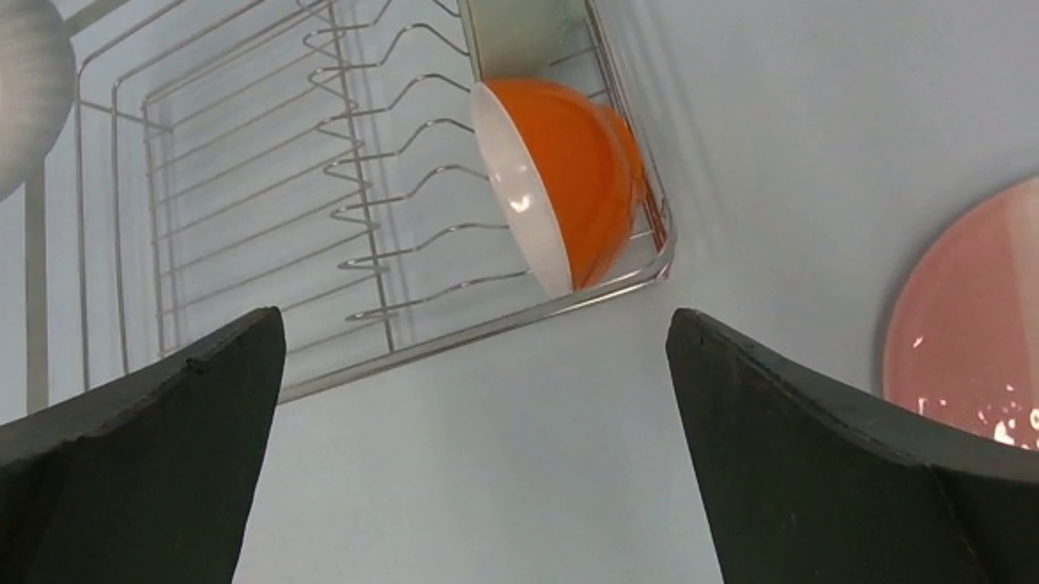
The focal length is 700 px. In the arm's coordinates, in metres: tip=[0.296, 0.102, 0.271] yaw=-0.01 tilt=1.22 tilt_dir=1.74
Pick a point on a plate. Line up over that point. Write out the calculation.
Plate: at (962, 340)
Spot straight below the gripper: (692, 402)
Gap right in the image: about 0.125 m
Gap up in the image: about 0.023 m
Image right, in the arm's axes = (cos(yaw), sin(yaw)) = (cos(-0.01), sin(-0.01)) = (1.000, -0.010)
Image up, in the arm's axes = (-sin(yaw), cos(yaw)) = (0.010, 1.000)
Move = gap right * image right + gap up * image up = 0.125 * (1.000, -0.010) + 0.023 * (0.010, 1.000) = (0.125, 0.022) m
New position = tip + move = (0.296, 0.102) + (0.125, 0.022) = (0.421, 0.124) m
Length of the move = sqrt(0.125^2 + 0.022^2) = 0.127 m
Already lined up (within 0.02 m)? 0.127 >= 0.02, so no
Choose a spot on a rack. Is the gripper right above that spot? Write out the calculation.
Rack: at (278, 92)
Spot straight below the gripper: (692, 402)
Gap right in the image: about -0.288 m
Gap up in the image: about 0.246 m
Image right, in the arm's axes = (cos(yaw), sin(yaw)) = (cos(-0.01), sin(-0.01)) = (1.000, -0.010)
Image up, in the arm's axes = (-sin(yaw), cos(yaw)) = (0.010, 1.000)
Move = gap right * image right + gap up * image up = -0.288 * (1.000, -0.010) + 0.246 * (0.010, 1.000) = (-0.286, 0.249) m
New position = tip + move = (0.296, 0.102) + (-0.286, 0.249) = (0.010, 0.351) m
Length of the move = sqrt((-0.286)^2 + 0.249^2) = 0.379 m
Lined up (within 0.02 m)? 0.379 >= 0.02, so no
